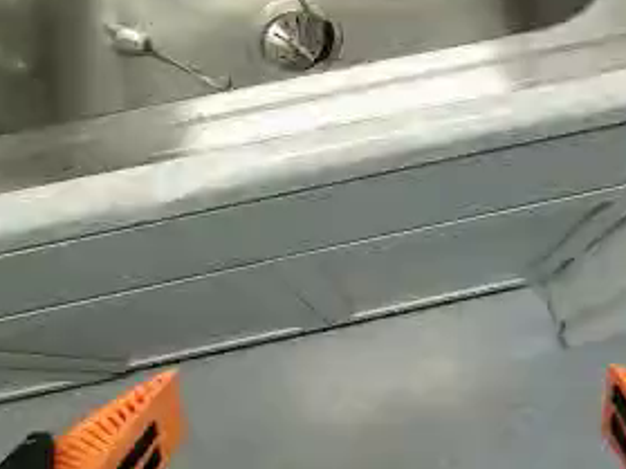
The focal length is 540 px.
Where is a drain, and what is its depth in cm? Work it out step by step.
Pixel: (301, 41)
Opposite edges: (261, 40), (339, 40)
Size in the image = 339 - 261 = 78 px
True size ≈ 9.3 cm
Distance = focal length * true size / size in the image = 540 * 9.3 / 78 = 64.4 cm
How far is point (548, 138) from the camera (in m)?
0.394
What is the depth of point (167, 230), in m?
0.408
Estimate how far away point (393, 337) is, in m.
1.207
